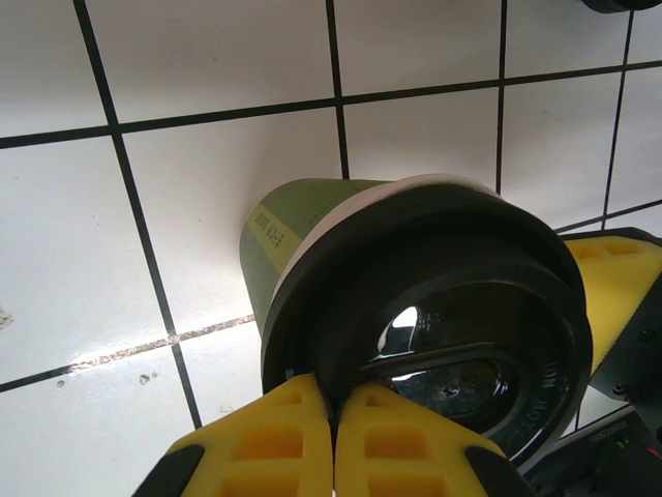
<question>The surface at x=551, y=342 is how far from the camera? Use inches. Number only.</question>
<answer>4</answer>
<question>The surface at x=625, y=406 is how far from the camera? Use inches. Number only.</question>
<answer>15</answer>
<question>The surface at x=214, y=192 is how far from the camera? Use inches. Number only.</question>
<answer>7</answer>
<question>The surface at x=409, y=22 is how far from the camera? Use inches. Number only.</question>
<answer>8</answer>
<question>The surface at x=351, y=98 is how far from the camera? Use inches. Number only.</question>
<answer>8</answer>
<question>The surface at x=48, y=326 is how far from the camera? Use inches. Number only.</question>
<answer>7</answer>
